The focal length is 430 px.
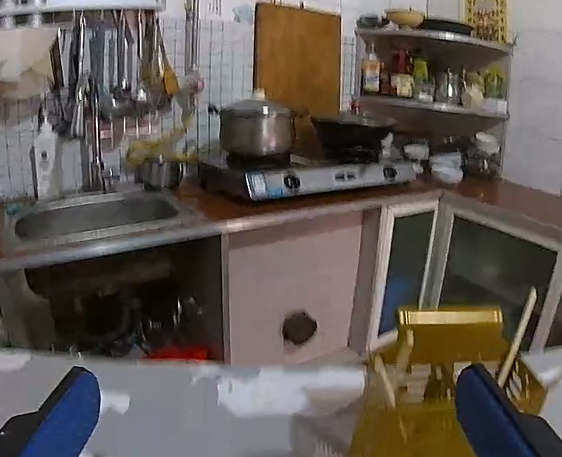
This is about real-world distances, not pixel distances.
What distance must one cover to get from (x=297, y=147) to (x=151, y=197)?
65.5cm

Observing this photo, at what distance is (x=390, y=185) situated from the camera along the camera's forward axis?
1.537 meters

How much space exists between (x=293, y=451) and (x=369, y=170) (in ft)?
3.796

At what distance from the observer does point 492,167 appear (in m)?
1.865

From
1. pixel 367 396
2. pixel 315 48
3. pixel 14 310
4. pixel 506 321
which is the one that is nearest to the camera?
pixel 367 396

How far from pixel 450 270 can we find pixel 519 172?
658 mm

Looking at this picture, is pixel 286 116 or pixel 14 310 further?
pixel 286 116

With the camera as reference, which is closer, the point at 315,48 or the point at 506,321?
the point at 506,321

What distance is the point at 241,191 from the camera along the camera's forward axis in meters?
1.219

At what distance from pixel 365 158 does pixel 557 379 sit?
45.94 inches

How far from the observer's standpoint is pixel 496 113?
1.780 m

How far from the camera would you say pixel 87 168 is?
1.361m

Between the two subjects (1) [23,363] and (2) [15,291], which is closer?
(1) [23,363]

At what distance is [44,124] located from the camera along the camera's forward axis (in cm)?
122.5

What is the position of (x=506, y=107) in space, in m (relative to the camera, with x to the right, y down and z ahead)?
(1.049, -0.574, 1.782)

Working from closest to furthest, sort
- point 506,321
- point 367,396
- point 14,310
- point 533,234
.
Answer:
point 367,396 < point 14,310 < point 533,234 < point 506,321

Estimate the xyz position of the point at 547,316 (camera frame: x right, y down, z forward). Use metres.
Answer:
(0.904, 0.287, 1.254)

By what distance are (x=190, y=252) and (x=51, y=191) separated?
52.4cm

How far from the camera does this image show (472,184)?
1.728m

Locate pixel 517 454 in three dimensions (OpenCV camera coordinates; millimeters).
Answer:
(49, 46, 71)

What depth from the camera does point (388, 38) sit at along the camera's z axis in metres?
1.833

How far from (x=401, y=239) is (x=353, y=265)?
0.207m

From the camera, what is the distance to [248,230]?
117.7cm
